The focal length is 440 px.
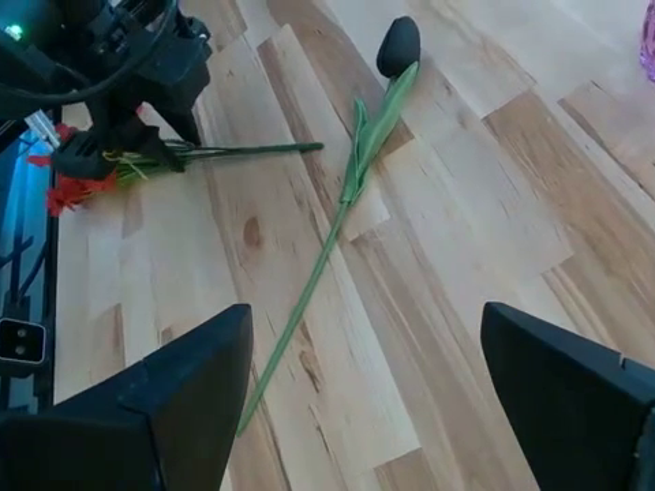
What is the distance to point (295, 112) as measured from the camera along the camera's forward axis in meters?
0.41

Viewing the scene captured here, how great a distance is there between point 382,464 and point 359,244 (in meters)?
0.14

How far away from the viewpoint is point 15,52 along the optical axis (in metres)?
0.25

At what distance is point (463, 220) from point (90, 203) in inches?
17.02

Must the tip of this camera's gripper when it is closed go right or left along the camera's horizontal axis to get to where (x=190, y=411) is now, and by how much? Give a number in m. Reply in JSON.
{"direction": "left", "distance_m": 0.033}

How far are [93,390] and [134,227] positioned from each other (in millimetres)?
430

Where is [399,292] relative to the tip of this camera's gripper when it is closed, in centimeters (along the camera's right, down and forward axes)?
(3.5, 1.2, 18.2)

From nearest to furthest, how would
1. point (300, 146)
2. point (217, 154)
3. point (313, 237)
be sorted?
point (313, 237)
point (300, 146)
point (217, 154)

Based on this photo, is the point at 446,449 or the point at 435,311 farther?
the point at 435,311

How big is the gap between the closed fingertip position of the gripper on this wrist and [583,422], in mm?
50

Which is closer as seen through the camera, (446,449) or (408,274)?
(446,449)

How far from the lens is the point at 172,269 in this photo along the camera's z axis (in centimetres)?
40.6

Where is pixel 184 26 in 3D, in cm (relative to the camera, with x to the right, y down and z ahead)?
(-12.5, -19.2, 38.7)

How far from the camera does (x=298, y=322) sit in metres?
0.32

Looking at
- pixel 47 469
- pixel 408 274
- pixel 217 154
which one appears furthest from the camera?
pixel 217 154

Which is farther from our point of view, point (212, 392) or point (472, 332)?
point (472, 332)

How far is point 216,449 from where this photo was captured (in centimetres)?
8.2

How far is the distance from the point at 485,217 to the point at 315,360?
0.480 ft

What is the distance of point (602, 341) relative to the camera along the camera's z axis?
226 mm

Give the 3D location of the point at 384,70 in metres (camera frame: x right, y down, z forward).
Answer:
(0.045, -0.138, 0.348)

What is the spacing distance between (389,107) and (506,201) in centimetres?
11.5

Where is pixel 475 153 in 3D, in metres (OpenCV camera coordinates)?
(0.102, -0.063, 0.304)

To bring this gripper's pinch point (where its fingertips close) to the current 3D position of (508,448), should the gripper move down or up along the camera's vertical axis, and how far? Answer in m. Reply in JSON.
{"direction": "down", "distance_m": 0.087}

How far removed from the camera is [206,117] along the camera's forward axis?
0.47 meters

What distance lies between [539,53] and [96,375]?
449mm

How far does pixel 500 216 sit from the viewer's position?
0.28m

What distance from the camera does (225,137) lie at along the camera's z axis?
444 mm
